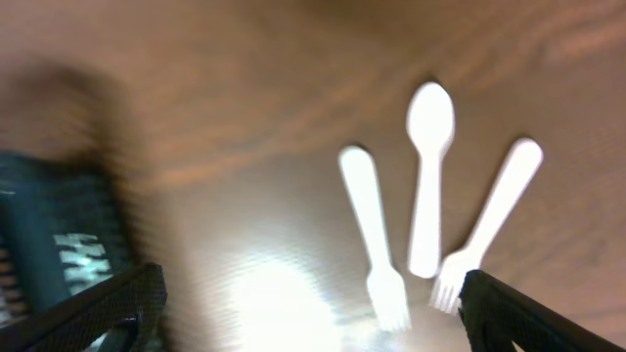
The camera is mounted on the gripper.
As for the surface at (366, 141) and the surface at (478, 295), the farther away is the surface at (366, 141).
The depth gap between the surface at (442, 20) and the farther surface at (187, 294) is 4.0 centimetres.
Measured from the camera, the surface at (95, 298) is 6.8 centimetres away.
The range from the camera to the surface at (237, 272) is 28.6 centimetres.
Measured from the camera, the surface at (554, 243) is 27.3 centimetres away.
